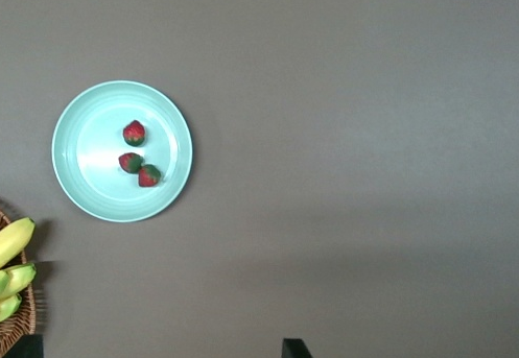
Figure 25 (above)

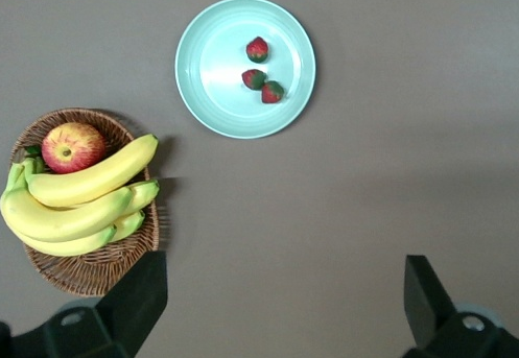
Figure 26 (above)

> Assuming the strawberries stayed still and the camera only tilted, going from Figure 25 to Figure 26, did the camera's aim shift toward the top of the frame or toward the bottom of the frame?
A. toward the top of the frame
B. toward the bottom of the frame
B
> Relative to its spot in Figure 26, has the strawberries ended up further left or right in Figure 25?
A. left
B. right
A
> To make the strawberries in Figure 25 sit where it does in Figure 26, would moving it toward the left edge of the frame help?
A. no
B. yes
A
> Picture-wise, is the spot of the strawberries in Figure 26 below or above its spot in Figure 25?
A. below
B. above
B
